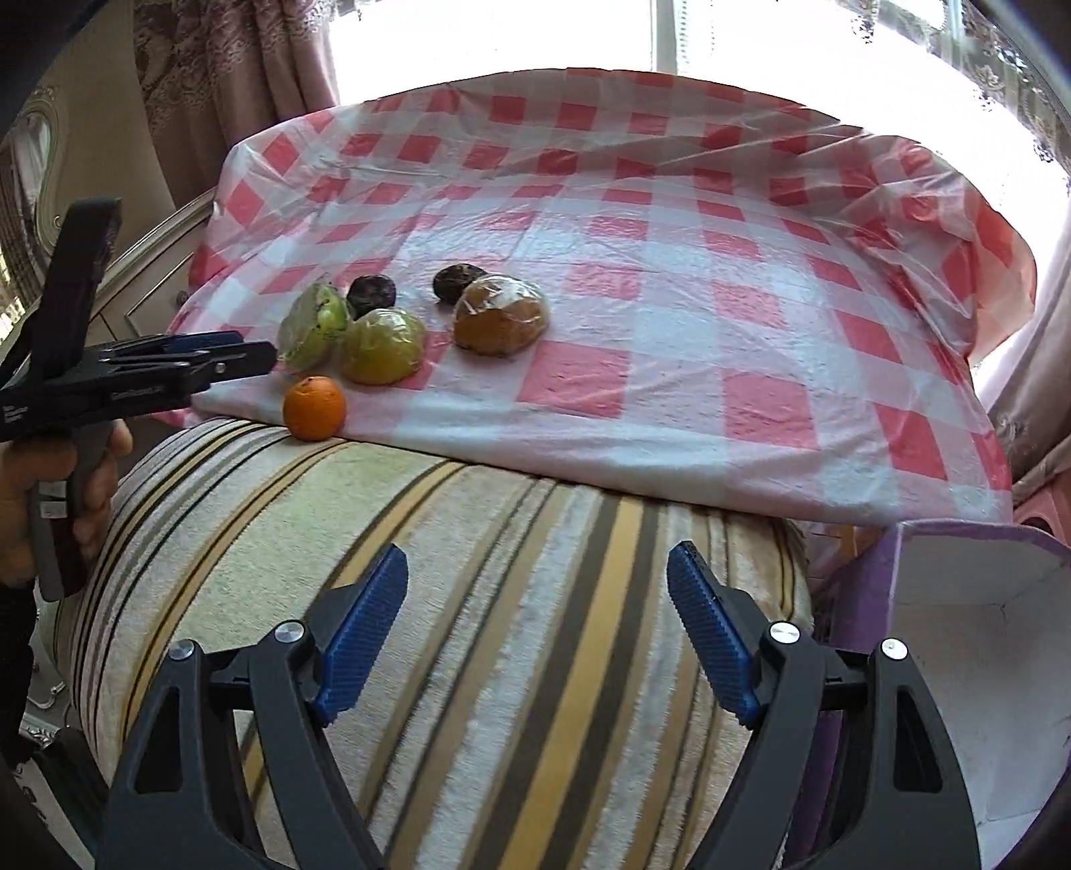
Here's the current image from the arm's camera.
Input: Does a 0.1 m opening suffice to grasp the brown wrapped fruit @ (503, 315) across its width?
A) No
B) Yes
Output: B)
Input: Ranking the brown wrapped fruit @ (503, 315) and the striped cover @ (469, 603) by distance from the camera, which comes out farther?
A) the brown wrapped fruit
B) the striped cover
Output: A)
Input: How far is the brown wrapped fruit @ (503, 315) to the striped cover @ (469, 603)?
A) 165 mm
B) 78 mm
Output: A)
